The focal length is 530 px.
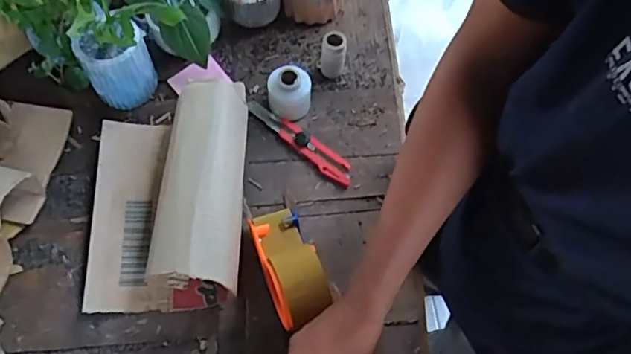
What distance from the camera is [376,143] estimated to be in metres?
0.76

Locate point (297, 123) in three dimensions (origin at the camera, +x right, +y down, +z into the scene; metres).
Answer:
(-0.026, -0.078, 0.769)

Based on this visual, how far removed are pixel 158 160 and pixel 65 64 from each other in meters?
0.18

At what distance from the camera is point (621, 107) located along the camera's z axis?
28.9cm

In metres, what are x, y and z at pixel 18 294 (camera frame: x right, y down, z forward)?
(-0.362, 0.143, 0.648)

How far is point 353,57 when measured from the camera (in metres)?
0.83

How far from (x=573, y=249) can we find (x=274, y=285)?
32.0 centimetres

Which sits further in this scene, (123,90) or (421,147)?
(123,90)

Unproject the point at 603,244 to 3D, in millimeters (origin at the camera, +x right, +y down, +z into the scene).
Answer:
(201, 47, 371)

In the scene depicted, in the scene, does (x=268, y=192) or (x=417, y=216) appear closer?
(x=417, y=216)

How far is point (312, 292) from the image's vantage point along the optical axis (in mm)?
576

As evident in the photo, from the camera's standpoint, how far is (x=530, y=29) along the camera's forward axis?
0.37m

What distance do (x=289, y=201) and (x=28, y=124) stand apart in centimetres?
37.9

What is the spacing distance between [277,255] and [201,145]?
15.8 centimetres

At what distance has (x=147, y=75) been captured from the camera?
29.60 inches

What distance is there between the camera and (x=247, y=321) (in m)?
0.64

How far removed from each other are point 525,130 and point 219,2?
0.55 meters

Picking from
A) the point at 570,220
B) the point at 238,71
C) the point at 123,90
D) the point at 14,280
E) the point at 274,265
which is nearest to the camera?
the point at 570,220

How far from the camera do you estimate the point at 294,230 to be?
65.3 cm

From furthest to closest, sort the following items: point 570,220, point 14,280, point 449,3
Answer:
point 449,3 → point 14,280 → point 570,220

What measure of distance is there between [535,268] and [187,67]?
0.56 metres

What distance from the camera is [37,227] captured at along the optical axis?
26.73 inches
